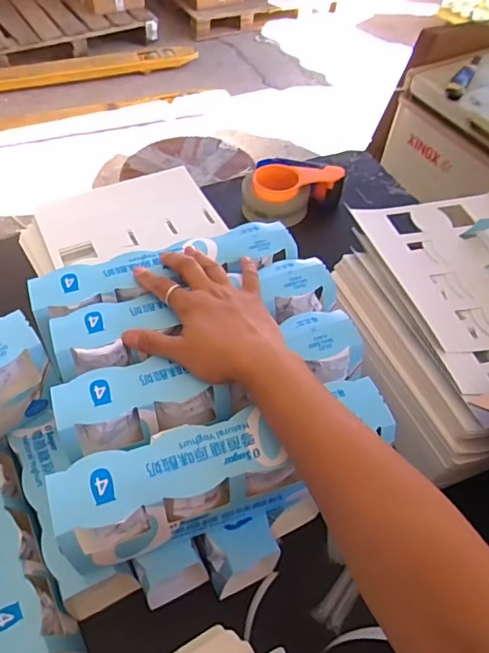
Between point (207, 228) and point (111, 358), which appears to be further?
point (207, 228)

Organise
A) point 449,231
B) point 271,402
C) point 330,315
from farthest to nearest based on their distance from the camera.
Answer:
point 449,231 → point 330,315 → point 271,402

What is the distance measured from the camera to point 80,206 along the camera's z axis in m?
0.787

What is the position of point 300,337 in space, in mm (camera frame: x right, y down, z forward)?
(48, 10, 452)

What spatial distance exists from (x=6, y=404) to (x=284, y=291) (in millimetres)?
278

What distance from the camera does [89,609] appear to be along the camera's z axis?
1.534ft

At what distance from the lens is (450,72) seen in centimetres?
111.7

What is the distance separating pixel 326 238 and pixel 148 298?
483 mm

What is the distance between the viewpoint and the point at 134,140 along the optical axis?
236.9cm

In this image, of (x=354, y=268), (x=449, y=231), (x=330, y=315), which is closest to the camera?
(x=330, y=315)

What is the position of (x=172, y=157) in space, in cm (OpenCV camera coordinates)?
(-17.4, -40.1, 119.6)

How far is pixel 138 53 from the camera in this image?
8.478 feet

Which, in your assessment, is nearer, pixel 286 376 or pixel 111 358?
pixel 286 376

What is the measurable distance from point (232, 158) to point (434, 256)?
2.170 ft

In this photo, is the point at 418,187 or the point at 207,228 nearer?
the point at 207,228

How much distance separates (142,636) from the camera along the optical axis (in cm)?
46.4

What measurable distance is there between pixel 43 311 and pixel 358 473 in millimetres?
308

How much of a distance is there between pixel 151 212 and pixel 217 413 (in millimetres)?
462

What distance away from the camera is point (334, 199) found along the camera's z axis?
0.844 metres

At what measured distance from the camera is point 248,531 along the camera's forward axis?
0.450 meters

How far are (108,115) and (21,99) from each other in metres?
0.489

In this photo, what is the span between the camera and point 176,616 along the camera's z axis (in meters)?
0.473

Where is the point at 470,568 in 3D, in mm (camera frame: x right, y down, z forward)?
(118, 127, 273)
